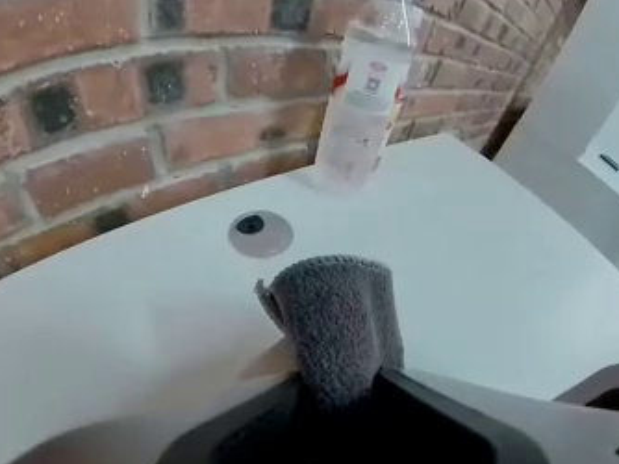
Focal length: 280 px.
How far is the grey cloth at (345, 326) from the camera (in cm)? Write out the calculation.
True span ≈ 4.7 cm
Opposite edges: (312, 259), (372, 380)
Apparent span = √((372 − 312)² + (380 − 259)²) = 135 px
Depth = focal length × true span / apparent span = 280 × 4.7 / 135 = 9.7 cm
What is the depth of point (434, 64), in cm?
40.9
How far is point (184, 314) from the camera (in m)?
0.185
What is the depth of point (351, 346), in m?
0.091
